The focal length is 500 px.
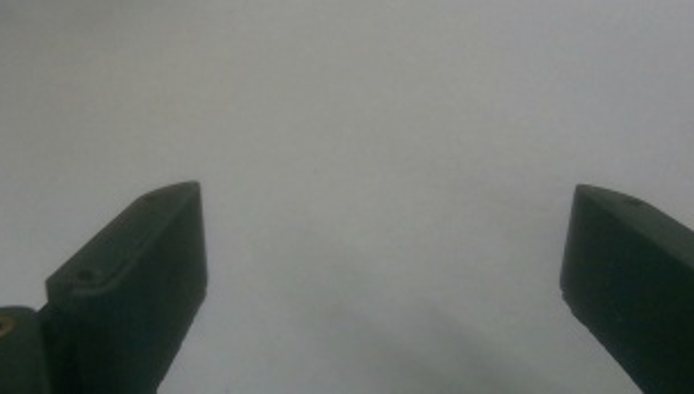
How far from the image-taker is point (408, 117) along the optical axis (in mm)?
194

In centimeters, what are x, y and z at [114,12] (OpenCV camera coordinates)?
(-12.4, -9.8, 25.6)

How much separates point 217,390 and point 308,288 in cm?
3.9

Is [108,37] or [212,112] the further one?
[108,37]

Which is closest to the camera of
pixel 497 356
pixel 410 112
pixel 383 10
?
pixel 497 356

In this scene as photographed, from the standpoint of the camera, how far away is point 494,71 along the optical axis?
0.20 m

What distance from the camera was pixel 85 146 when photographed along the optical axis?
20.1 cm

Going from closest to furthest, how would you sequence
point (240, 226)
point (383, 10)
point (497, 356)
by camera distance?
1. point (497, 356)
2. point (240, 226)
3. point (383, 10)

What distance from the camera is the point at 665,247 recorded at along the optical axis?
0.07 meters

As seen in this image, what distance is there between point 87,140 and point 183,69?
5.2 cm

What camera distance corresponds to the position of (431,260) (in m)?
0.16

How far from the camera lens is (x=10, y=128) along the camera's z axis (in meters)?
0.21

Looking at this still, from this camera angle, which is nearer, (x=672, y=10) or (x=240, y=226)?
(x=240, y=226)

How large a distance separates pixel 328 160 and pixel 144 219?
11.0cm

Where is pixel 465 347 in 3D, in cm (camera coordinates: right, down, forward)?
(3.3, 4.2, 14.2)

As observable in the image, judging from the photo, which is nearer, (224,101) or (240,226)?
(240,226)

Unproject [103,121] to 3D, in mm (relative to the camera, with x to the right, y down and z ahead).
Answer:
(-104, -32, 209)

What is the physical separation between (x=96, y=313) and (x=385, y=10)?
207 mm

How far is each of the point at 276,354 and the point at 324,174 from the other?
6.6 cm

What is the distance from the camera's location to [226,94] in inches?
8.31

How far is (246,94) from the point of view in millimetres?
210

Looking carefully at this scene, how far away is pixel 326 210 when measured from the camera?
172 millimetres

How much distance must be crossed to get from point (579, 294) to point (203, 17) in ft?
0.72
